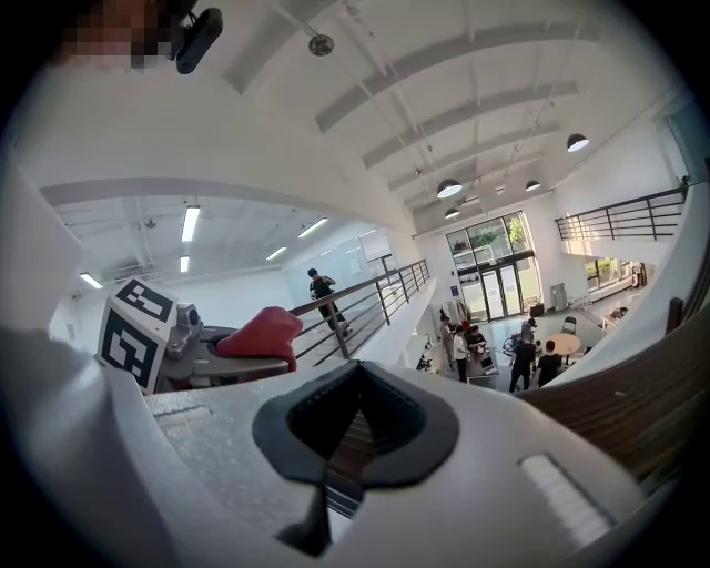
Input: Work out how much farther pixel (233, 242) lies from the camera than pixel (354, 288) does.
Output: 8.1 ft.
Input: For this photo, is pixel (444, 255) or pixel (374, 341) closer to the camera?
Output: Pixel (374, 341).
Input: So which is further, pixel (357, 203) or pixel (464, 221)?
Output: Pixel (464, 221).
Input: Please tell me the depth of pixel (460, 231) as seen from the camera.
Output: 20.4 ft.
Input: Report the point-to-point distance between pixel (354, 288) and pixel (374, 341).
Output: 2.6 ft.
